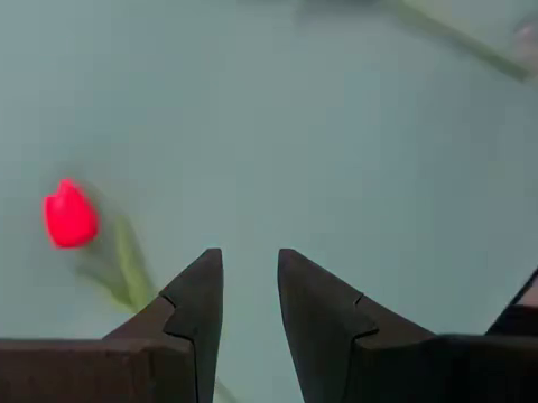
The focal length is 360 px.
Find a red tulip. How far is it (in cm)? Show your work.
Pixel: (73, 219)
Opposite edges: (53, 194), (86, 243)
Span in the image = √((86 - 53)² + (243 - 194)²) = 59 px
Real span ≈ 4.1 cm
Distance from the camera = focal length × real span / span in the image = 360 × 4.1 / 59 = 25.0 cm
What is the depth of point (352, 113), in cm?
31.3
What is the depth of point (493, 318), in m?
0.395
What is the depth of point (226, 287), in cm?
31.9
